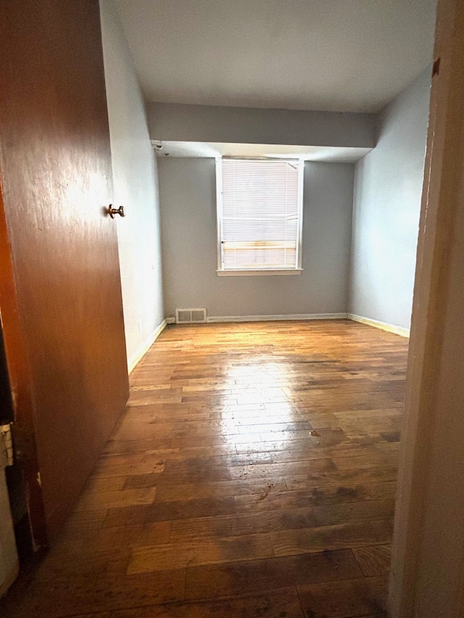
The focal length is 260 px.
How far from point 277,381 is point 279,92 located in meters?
3.24

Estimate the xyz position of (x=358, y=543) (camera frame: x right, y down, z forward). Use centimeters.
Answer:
(39, 72, 78)

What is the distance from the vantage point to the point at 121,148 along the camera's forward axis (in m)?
2.00

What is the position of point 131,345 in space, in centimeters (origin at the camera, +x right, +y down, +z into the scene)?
(-85, 31, 215)

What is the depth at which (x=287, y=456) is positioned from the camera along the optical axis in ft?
3.76

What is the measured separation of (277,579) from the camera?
2.26ft

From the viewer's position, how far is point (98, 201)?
1177 mm

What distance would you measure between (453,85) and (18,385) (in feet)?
3.68

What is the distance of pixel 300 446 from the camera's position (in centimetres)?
121

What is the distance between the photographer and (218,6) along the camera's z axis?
1.99m

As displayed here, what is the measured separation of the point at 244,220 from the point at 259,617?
3.84 meters

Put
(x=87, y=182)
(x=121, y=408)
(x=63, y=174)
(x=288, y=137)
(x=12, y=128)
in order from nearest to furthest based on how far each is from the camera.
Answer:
1. (x=12, y=128)
2. (x=63, y=174)
3. (x=87, y=182)
4. (x=121, y=408)
5. (x=288, y=137)

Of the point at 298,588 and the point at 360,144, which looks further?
the point at 360,144

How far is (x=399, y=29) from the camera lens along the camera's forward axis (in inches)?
88.5

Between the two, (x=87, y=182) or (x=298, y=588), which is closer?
(x=298, y=588)

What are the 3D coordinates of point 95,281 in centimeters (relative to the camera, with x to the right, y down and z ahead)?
(-62, -13, 115)

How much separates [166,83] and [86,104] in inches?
90.0

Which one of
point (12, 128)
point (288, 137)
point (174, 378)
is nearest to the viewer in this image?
point (12, 128)

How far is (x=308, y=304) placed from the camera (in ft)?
13.5

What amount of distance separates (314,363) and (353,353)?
1.69 feet

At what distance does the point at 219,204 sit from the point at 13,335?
11.4 ft

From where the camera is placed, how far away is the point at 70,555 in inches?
29.7

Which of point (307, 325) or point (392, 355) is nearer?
point (392, 355)
